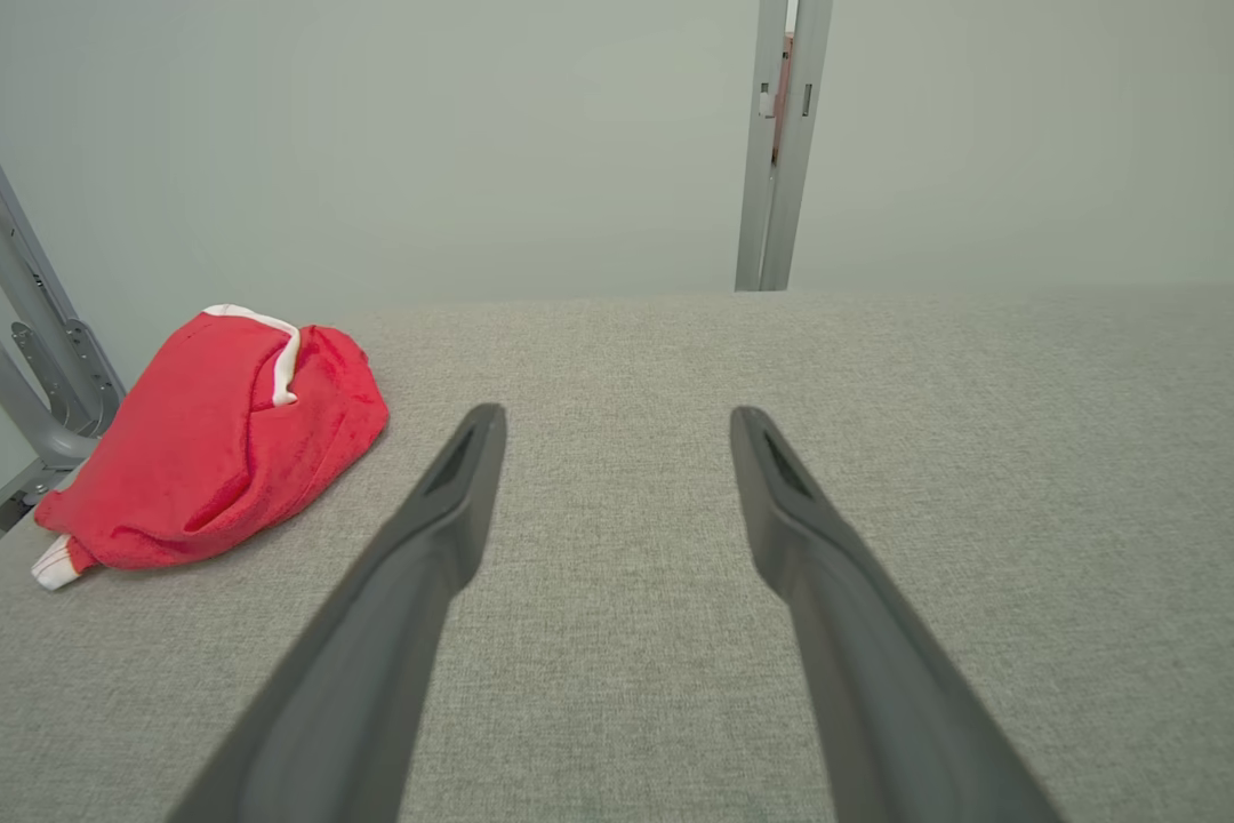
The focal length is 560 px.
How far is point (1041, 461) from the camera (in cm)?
27.0
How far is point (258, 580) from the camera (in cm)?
23.7
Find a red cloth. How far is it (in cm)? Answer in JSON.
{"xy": [213, 461], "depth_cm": 25.2}
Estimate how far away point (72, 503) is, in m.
0.258
